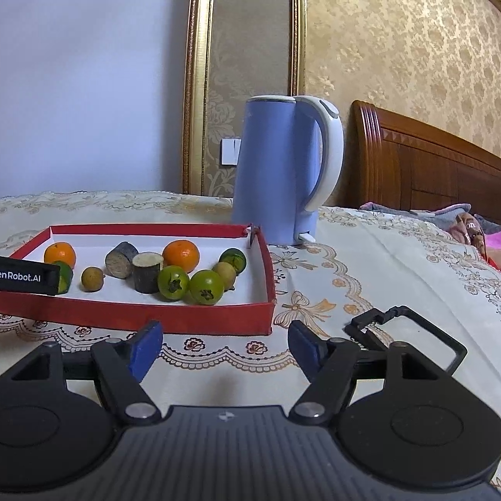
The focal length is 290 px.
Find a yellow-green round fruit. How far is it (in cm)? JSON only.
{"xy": [223, 268], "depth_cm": 30.5}
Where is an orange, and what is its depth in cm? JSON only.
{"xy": [180, 253], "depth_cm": 33.1}
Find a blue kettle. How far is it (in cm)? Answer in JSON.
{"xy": [283, 181], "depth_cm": 41.2}
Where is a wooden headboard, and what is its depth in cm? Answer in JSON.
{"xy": [409, 164], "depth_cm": 96.9}
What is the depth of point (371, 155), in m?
0.936
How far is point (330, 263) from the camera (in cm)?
39.1
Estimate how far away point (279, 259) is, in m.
0.396
